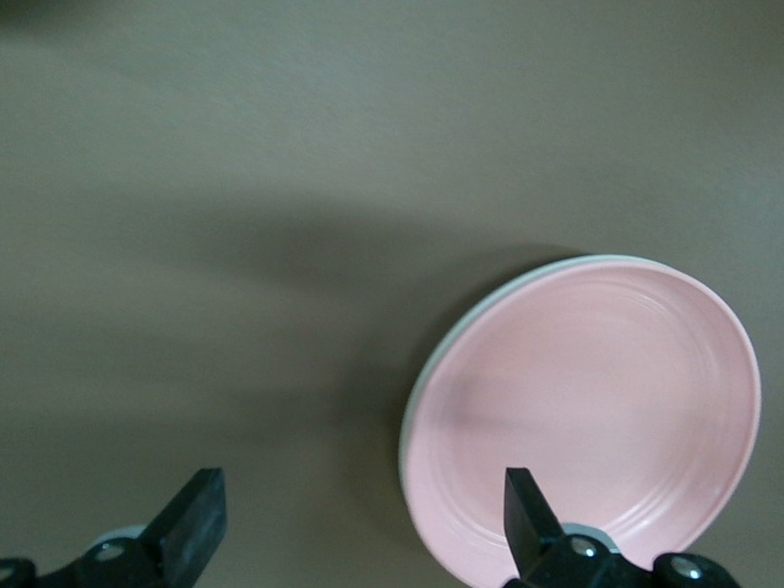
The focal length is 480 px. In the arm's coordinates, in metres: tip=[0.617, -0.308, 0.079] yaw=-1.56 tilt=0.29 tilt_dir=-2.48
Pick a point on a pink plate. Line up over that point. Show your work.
Pink plate: at (603, 374)
Where the gripper would land: (345, 367)
Offset right in the image ≈ 0.145 m
Offset up in the image ≈ -0.016 m
Image right, in the arm's axes = (cos(yaw), sin(yaw)) = (cos(-1.56), sin(-1.56)) = (0.011, -1.000)
Image up, in the arm's axes = (-sin(yaw), cos(yaw)) = (1.000, 0.011)
Move = offset right * image right + offset up * image up = 0.145 * (0.011, -1.000) + (-0.016) * (1.000, 0.011) = (-0.014, -0.145) m
New position = tip + move = (0.617, -0.308) + (-0.014, -0.145) = (0.603, -0.453) m
Length of the move = sqrt((-0.014)^2 + (-0.145)^2) = 0.146 m
Lined up before moving (within 0.02 m)? 0.146 >= 0.02, so no
